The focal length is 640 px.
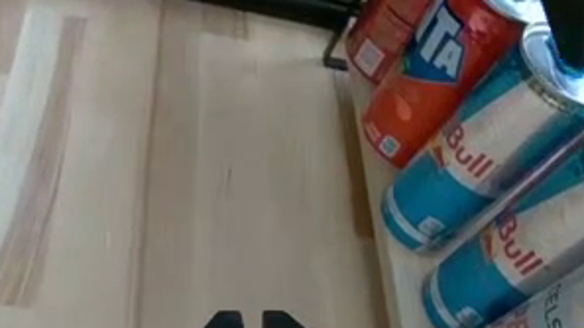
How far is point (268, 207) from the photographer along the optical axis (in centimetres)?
42.8

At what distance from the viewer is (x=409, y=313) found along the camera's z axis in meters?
0.361

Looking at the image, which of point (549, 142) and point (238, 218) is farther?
point (238, 218)

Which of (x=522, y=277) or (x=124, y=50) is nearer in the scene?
(x=522, y=277)

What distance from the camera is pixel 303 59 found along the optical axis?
0.528 m

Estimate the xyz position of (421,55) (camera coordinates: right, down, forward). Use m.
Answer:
(0.069, -0.058, 0.371)

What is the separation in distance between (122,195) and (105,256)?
0.046 meters

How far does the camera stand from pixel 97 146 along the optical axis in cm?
40.7

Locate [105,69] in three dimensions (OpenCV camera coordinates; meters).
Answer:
(-0.133, -0.067, 0.450)

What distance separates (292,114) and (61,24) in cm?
18.1

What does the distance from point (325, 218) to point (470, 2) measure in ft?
0.541

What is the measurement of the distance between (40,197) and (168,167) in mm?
86

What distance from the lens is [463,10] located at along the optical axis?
344 mm

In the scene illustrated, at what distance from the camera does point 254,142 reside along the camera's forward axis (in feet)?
1.502

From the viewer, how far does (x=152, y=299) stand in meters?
0.357

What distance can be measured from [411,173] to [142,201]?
0.532 feet

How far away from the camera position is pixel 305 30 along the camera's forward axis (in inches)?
21.71

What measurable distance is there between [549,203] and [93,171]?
25.8cm

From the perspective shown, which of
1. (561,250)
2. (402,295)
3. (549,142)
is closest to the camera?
(561,250)

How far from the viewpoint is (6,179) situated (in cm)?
36.9

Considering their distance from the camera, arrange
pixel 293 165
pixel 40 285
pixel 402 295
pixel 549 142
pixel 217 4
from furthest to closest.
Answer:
pixel 217 4 → pixel 293 165 → pixel 402 295 → pixel 40 285 → pixel 549 142

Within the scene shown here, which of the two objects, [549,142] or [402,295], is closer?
[549,142]

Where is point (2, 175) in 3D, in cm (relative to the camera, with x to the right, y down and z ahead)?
(-17.5, 0.6, 36.9)
